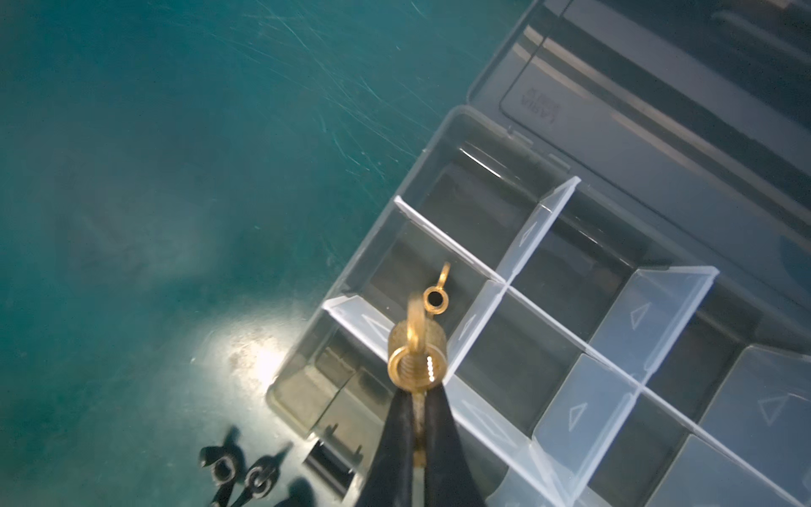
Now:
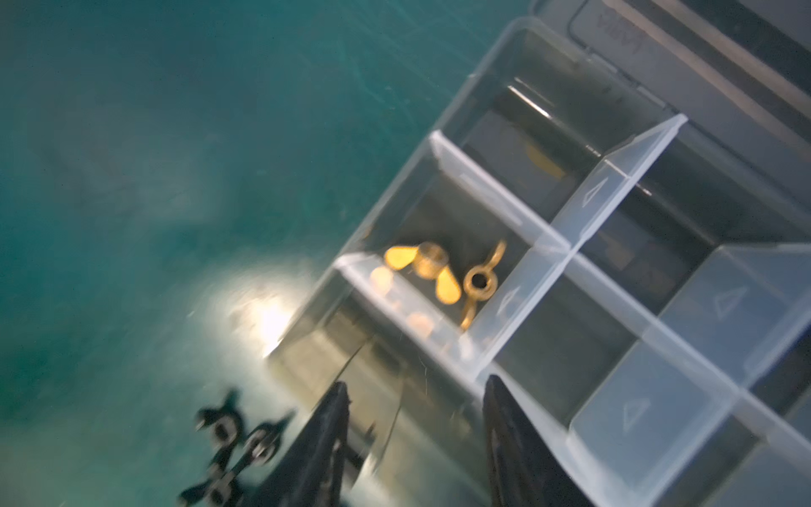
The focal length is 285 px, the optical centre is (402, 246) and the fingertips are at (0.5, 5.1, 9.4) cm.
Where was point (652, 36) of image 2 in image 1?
[565, 108]
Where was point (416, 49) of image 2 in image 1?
[384, 121]
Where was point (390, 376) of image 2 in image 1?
[376, 403]
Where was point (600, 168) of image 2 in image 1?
[535, 212]
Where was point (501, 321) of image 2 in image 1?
[459, 344]
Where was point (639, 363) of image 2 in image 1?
[583, 372]
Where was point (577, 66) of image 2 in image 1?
[504, 140]
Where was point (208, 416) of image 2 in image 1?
[209, 456]
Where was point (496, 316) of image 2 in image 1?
[458, 340]
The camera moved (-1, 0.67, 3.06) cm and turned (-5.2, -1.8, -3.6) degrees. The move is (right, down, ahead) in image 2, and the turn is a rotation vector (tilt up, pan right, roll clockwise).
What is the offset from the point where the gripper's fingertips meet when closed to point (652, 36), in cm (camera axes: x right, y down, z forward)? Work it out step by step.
Match in image 1: (565, 108)
Lens distortion: small
Without the rotation = (565, 108) rotated by (5.2, 1.8, 3.6) degrees = (595, 83)
Shift in x = 595 - 652 = -57 px
Pixels from centre = 595 - 402 = 193 px
Depth = (focal length * move right - pixels from centre * move ahead) / shift = (285 * (-1) - 193 * 3.06) / (-57) = (-285 - 590.58) / (-57) = -875.58 / (-57) = 15.4 cm
Right of the camera: about 13.6 cm
Down from the camera: about -10.6 cm
Offset = (right, down, depth) - fingertips = (13.6, -10.6, 15.4) - (0.5, 5.1, 9.4) = (13.1, -15.7, 6.0) cm
Between the fingers? no
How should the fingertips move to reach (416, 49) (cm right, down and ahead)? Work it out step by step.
Match in image 1: (384, 121)
Lens distortion: small
Without the rotation = (384, 121) rotated by (5.2, 1.8, 3.6) degrees = (401, 88)
Shift in y = 88 - 49 = 39 px
Pixels from centre = 88 - 246 = -158 px
Depth = (focal length * move down - pixels from centre * move ahead) / shift = (285 * 0.67 - (-158) * 3.06) / 39 = (190.95 - (-483.48)) / 39 = 674.43 / 39 = 17.3 cm
Right of the camera: about 0.8 cm
Down from the camera: about -11.2 cm
Offset = (right, down, depth) - fingertips = (0.8, -11.2, 17.3) - (0.5, 5.1, 9.4) = (0.3, -16.3, 7.9) cm
Between the fingers? no
